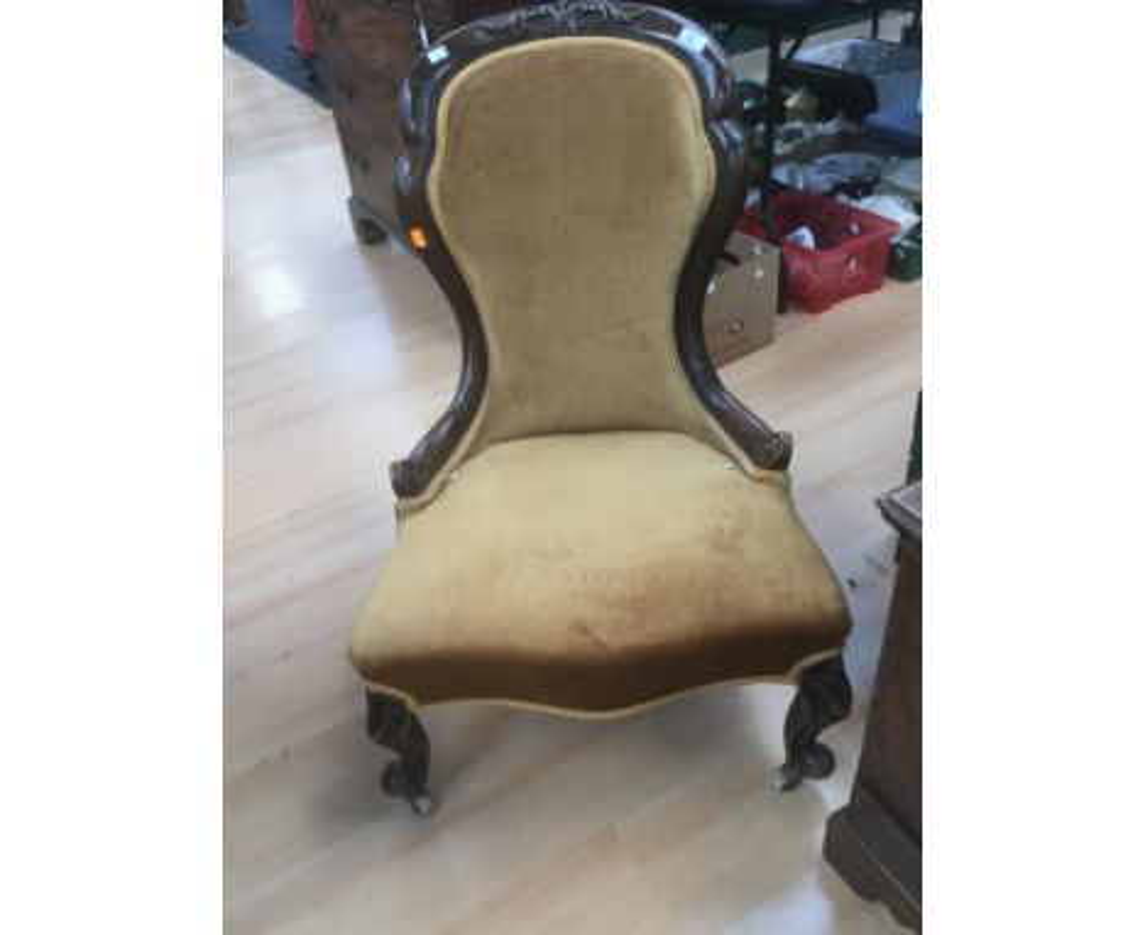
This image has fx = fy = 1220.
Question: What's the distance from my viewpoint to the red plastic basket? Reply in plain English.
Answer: Approximately 2.6 m.

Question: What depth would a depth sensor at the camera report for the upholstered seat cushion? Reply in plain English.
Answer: Estimated at 1.4 m.

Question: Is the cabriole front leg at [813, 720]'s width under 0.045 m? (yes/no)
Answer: no

